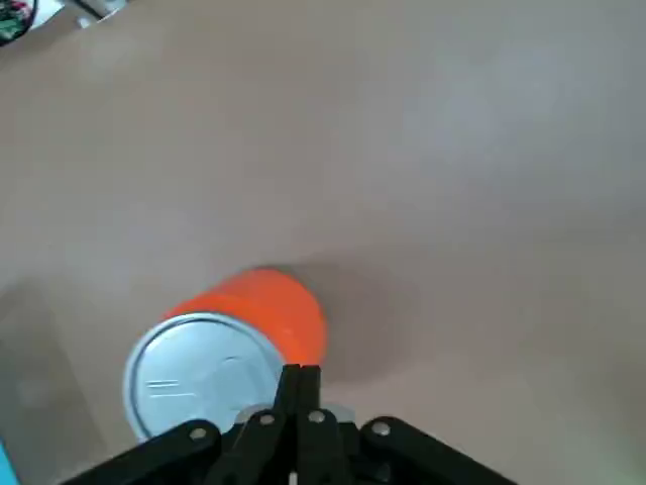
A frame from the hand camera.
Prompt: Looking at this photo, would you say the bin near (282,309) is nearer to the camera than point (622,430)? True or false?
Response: true

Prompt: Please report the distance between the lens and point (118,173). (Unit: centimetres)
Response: Its depth is about 56.5 cm.

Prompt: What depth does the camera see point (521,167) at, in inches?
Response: It's about 19.8 in away.

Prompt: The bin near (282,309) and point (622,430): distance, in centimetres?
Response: Best guess: 49.0 cm.

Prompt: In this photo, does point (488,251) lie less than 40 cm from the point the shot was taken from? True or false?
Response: false

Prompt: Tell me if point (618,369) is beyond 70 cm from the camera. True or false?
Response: false

